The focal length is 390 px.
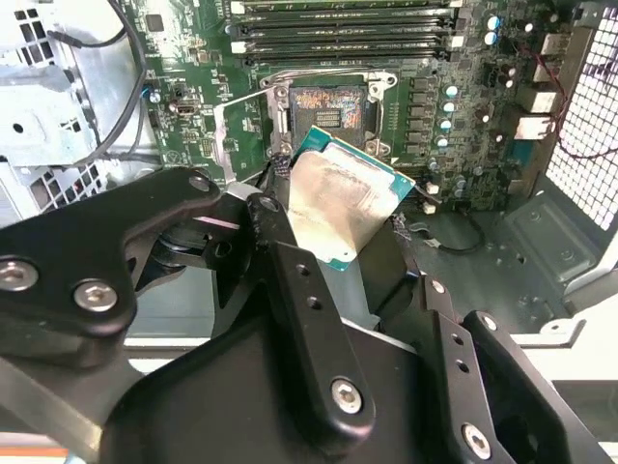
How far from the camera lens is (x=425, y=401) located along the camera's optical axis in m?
0.077

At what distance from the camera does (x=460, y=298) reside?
0.272 m

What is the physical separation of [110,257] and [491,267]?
11.25 inches

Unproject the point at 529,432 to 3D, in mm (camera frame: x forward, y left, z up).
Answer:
(85, -50, -46)

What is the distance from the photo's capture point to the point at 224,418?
0.057 meters

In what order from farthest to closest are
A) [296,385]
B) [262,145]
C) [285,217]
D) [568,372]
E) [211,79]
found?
1. [262,145]
2. [211,79]
3. [568,372]
4. [285,217]
5. [296,385]

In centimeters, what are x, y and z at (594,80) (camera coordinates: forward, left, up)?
(23.3, -17.7, 9.2)

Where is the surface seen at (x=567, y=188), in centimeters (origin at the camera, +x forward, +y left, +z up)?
(26.3, -18.0, 2.9)

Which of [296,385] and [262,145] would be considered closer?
[296,385]

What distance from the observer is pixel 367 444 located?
0.063 meters

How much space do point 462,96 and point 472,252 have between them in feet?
0.402

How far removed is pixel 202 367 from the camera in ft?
0.204

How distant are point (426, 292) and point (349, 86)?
0.214 m

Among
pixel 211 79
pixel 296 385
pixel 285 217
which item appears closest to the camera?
pixel 296 385

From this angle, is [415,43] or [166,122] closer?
[415,43]

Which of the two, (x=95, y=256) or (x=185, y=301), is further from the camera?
(x=185, y=301)

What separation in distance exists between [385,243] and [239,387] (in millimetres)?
93

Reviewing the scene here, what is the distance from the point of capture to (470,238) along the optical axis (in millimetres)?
320

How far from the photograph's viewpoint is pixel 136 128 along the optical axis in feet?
1.071

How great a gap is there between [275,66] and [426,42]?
10.9cm

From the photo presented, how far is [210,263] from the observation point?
0.106 meters

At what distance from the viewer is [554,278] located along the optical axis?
9.42 inches

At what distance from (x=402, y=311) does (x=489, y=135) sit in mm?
248
